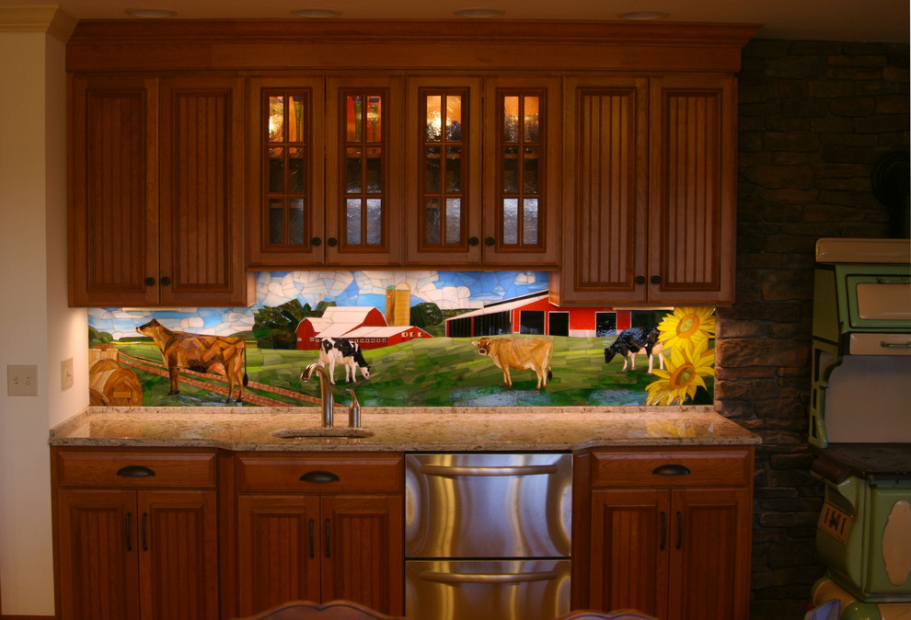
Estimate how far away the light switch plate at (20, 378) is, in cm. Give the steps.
Edge pixels: (22, 365), (22, 396)
Real size ≈ 12.7 cm
Size in pixels = 396 - 365 = 31 px
Focal length ≈ 770 px
Distance = focal length × real size / size in pixels = 770 × 12.7 / 31 = 315.5 cm
